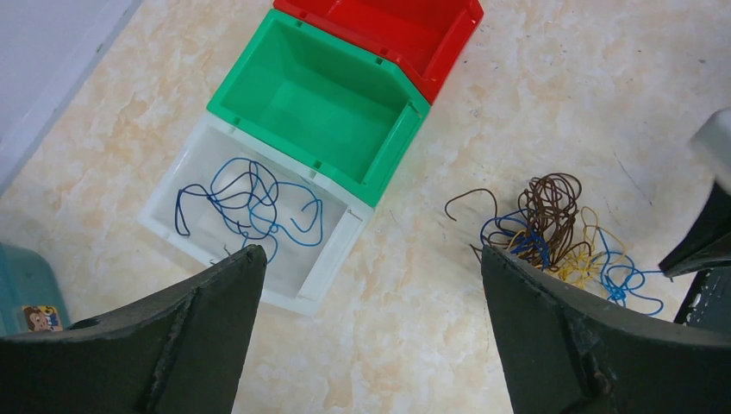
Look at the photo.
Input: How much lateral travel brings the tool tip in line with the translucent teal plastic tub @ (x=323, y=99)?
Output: 5.5 centimetres to the left.
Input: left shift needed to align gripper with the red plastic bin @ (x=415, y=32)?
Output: No.
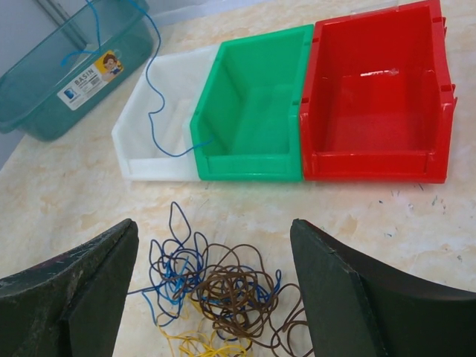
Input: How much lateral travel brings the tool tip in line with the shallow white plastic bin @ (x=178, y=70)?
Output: 6.1 centimetres to the left.
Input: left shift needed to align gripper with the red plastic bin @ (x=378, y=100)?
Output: No.
